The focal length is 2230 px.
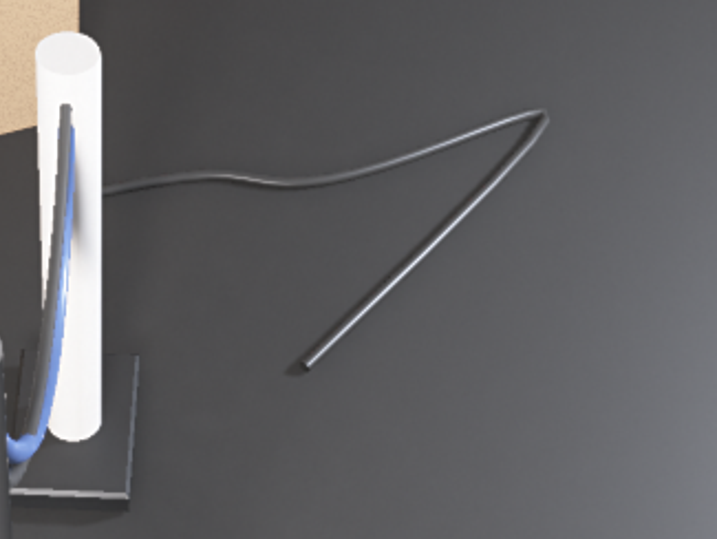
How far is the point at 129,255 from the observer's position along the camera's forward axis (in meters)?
1.237

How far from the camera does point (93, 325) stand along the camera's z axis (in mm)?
1071

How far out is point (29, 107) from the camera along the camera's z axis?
1.287 metres

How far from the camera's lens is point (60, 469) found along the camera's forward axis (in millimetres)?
1114

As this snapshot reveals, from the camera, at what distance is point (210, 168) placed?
50.37 inches
